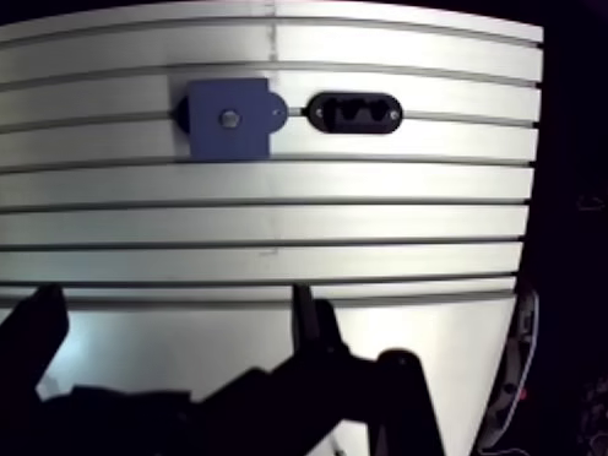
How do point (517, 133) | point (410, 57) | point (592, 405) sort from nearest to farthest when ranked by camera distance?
point (410, 57)
point (517, 133)
point (592, 405)

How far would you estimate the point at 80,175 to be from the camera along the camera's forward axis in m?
0.488

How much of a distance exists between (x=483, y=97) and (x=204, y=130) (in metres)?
0.323

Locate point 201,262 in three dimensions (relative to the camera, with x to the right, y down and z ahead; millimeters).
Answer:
(-119, 41, 539)

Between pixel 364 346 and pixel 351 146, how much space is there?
25.4 cm

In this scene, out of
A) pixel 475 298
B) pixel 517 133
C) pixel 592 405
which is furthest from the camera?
pixel 592 405

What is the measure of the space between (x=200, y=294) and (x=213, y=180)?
14.2 centimetres

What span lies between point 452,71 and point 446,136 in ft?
0.251

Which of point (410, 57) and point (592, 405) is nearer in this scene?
point (410, 57)

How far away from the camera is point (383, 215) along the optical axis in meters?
0.544

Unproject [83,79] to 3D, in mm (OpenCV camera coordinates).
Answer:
(-238, -166, 457)

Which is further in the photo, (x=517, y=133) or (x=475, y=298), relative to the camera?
(x=475, y=298)

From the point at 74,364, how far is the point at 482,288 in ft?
1.819

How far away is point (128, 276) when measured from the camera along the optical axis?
533mm

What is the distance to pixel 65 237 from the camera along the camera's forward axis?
508 millimetres

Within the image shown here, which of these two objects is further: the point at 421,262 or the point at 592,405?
the point at 592,405

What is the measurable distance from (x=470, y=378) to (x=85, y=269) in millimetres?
545

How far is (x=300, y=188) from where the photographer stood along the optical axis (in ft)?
1.714

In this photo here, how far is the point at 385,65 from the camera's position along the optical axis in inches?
19.31

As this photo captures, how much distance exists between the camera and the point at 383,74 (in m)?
0.490

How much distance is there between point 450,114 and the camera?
0.518m

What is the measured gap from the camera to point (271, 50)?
46.9cm

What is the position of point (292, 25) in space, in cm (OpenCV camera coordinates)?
(-0.9, -21.4, 46.3)
